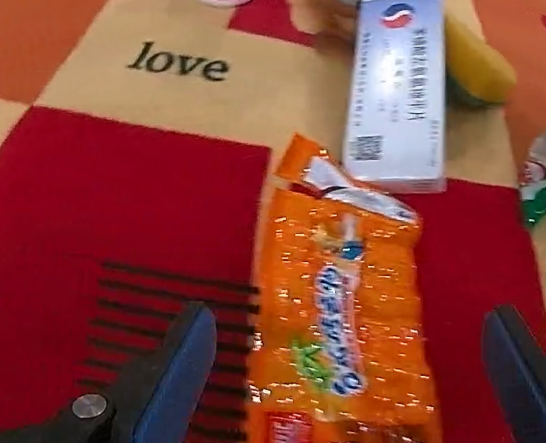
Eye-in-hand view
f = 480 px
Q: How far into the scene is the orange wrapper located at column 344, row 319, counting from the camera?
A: It's roughly 17.9cm from the lens.
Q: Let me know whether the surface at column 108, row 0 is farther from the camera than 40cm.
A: no
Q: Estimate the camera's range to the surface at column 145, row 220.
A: Close to 20.0cm.
